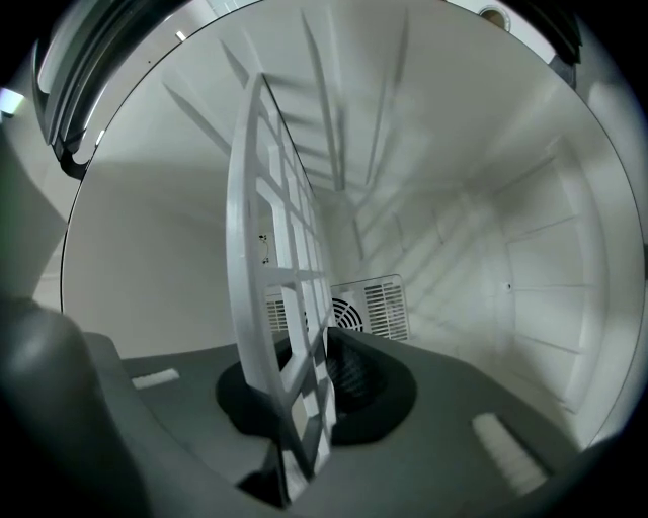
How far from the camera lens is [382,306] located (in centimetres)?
18.8

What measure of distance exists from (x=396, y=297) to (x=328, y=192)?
0.164m

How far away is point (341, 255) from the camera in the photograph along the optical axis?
201 millimetres

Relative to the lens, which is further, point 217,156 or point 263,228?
point 263,228

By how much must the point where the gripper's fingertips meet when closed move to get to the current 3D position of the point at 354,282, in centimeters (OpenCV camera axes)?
(4.8, -1.9, 8.8)

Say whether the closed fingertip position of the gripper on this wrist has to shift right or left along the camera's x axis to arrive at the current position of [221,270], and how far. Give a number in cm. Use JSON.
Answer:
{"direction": "left", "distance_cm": 14.0}

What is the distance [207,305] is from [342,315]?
0.576 feet

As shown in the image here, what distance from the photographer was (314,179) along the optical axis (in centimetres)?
16.1

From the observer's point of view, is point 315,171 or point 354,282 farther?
point 354,282

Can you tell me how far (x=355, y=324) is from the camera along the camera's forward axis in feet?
0.614

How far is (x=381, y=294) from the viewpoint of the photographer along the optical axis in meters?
0.190

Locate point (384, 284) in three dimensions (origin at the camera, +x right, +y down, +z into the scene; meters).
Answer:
(0.080, 0.037, 0.191)

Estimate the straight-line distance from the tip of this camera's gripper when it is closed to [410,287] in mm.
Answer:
149

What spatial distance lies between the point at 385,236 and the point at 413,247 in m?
0.042

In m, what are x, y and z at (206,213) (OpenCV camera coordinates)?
(-0.157, -0.057, 0.173)

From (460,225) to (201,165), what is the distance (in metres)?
0.323

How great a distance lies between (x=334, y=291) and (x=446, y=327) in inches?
6.91

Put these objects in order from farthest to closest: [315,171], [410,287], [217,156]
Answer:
1. [410,287]
2. [315,171]
3. [217,156]

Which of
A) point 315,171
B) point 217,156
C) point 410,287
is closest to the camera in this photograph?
point 217,156

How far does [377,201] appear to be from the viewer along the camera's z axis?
0.648 ft

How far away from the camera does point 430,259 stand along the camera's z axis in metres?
0.185

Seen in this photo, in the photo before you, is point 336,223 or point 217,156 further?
point 336,223

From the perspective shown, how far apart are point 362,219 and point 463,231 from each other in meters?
0.156

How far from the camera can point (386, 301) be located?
0.618ft

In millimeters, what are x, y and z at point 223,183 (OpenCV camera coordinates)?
(-106, -78, 137)

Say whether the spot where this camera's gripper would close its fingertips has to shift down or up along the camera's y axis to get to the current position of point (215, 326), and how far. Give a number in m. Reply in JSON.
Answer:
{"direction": "down", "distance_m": 0.039}

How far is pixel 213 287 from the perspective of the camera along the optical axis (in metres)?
0.179
